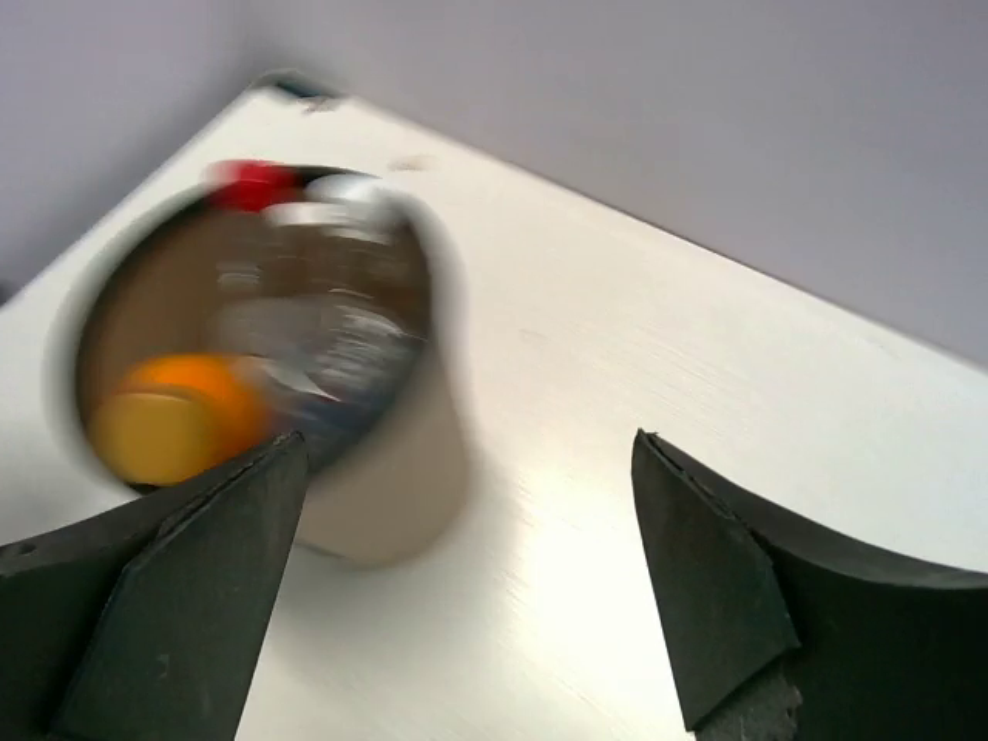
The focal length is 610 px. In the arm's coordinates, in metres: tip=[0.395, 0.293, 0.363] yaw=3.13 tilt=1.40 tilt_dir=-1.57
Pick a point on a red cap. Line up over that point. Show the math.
Red cap: pixel (252, 184)
Where the gripper would land: (520, 630)
Error right in the image ≈ -0.112 m
Error up in the image ≈ 0.159 m
Image right, in the arm's axes = (cos(yaw), sin(yaw)) = (cos(3.13), sin(3.13)) = (-1.000, 0.012)
Image up, in the arm's axes = (-sin(yaw), cos(yaw)) = (-0.012, -1.000)
Move = error right × image right + error up × image up = -0.112 × (-1.000, 0.012) + 0.159 × (-0.012, -1.000) = (0.110, -0.160) m
Target = tip + move = (0.395, 0.293) + (0.110, -0.160) = (0.505, 0.133) m
Distance to move = √(0.110² + (-0.160)²) = 0.194 m
Lined up to begin with (within 0.02 m)? 0.194 ≥ 0.02, so no
